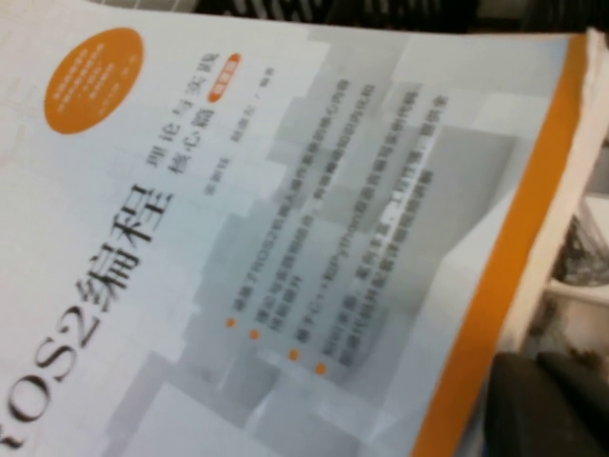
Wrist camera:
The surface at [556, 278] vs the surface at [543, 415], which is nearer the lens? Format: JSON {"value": "surface at [543, 415]"}
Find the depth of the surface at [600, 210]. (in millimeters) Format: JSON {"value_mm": 140}
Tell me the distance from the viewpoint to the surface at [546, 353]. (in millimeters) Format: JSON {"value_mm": 117}
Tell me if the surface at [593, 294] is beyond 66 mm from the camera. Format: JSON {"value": true}
